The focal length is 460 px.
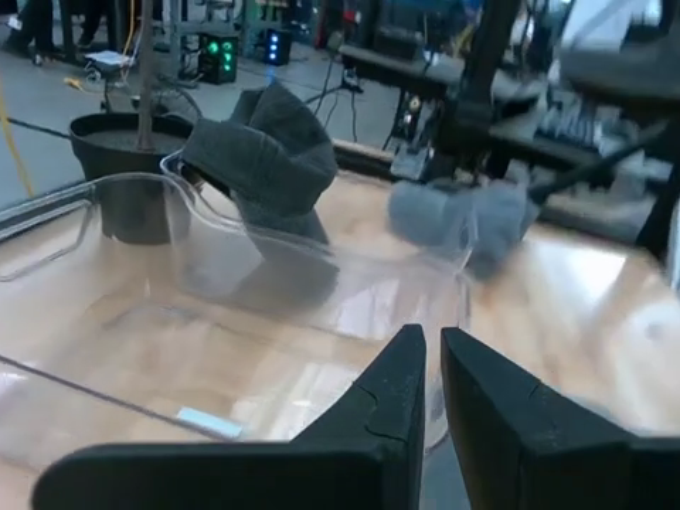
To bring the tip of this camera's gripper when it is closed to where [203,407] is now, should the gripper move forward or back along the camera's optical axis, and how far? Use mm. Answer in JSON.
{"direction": "forward", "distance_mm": 190}

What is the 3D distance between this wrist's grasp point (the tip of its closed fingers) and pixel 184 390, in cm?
24.3

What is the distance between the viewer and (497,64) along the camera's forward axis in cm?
64.1

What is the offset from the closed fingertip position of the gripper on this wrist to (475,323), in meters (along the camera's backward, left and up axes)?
(-0.323, -0.110, -0.046)

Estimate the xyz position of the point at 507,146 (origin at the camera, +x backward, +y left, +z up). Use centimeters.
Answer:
(-108.0, -40.8, 26.3)

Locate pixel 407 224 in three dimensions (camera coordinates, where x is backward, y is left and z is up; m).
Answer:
(-0.573, -0.086, 0.038)

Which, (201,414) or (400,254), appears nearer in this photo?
(201,414)

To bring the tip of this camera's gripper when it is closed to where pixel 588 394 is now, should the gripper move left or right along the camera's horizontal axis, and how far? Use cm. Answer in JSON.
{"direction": "right", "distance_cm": 18.9}

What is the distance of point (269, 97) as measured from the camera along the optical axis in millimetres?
436

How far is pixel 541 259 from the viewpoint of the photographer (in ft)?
1.91

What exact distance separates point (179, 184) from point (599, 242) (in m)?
0.62

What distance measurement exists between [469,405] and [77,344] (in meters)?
0.32

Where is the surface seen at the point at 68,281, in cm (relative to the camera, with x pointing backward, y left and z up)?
(-38.1, 21.3, -2.1)

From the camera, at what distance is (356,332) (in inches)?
15.35

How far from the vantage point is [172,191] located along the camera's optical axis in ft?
1.27

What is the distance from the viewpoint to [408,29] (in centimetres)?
112.9

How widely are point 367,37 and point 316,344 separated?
101.6 centimetres

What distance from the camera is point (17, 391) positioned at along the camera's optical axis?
286 millimetres

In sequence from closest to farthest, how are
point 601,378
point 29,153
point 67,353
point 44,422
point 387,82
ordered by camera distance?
point 44,422, point 67,353, point 601,378, point 387,82, point 29,153

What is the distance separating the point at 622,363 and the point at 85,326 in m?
0.46

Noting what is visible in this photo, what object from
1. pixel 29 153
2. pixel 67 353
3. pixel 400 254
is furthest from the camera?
pixel 29 153

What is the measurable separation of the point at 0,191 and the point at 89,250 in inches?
82.20

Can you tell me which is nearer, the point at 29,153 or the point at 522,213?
the point at 522,213

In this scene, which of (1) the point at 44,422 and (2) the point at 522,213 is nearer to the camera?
(1) the point at 44,422

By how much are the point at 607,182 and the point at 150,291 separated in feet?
2.41

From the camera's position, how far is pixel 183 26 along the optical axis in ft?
13.14

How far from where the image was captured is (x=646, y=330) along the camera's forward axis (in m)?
0.47
